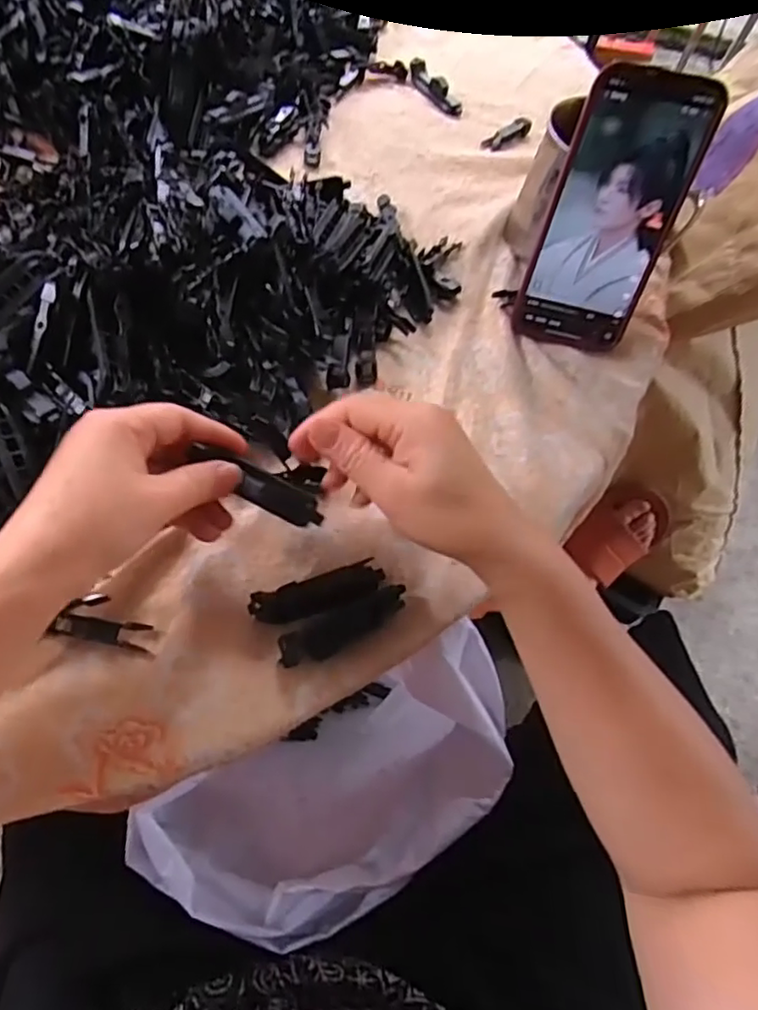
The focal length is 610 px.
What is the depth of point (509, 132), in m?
0.53
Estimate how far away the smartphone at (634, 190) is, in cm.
38.6
